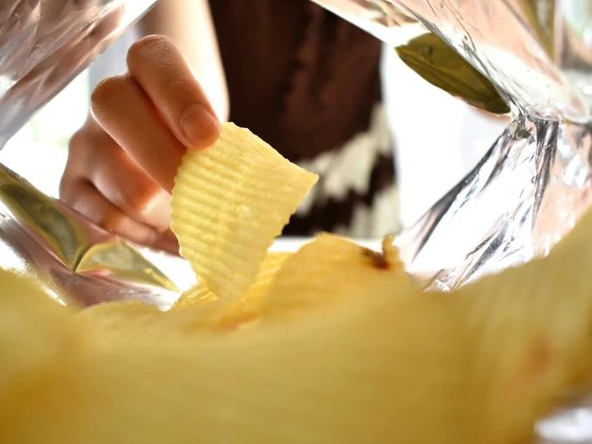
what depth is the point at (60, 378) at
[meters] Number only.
0.226

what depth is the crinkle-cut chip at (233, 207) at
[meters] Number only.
0.324

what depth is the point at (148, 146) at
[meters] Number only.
0.432

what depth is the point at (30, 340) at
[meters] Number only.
0.224

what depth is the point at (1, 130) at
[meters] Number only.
0.369

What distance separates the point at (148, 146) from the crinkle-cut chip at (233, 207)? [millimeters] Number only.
118

